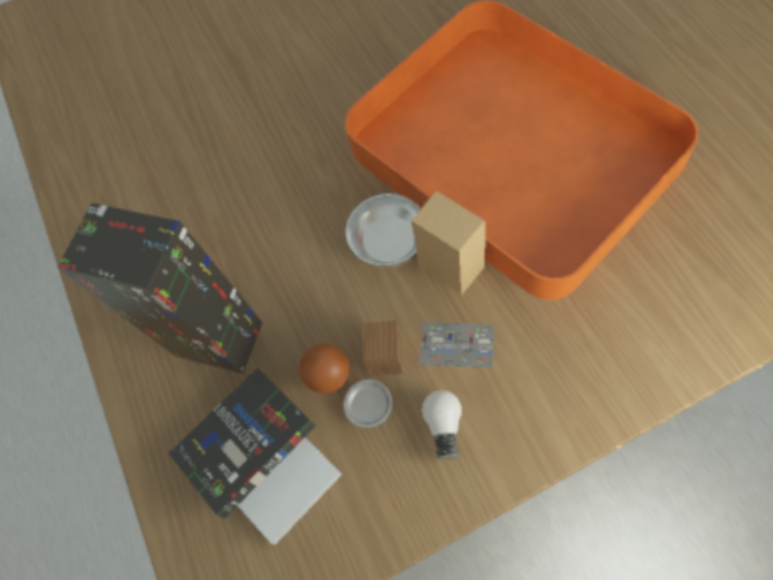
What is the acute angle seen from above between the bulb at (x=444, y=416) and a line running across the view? roughly 84°
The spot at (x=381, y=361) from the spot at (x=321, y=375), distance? roughly 68 mm
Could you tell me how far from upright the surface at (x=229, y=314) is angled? roughly 0°
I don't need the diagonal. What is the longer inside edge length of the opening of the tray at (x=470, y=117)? roughly 368 mm
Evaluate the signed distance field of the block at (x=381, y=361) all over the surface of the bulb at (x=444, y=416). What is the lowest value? roughly 46 mm
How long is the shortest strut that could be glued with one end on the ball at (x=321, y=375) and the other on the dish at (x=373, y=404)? roughly 10 mm
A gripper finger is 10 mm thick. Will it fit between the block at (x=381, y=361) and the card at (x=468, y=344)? yes
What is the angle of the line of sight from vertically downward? roughly 25°
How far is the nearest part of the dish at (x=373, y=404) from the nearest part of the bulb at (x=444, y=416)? roughly 38 mm
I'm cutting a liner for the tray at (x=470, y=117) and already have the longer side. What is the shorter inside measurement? roughly 295 mm
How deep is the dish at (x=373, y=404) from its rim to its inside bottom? roughly 7 mm
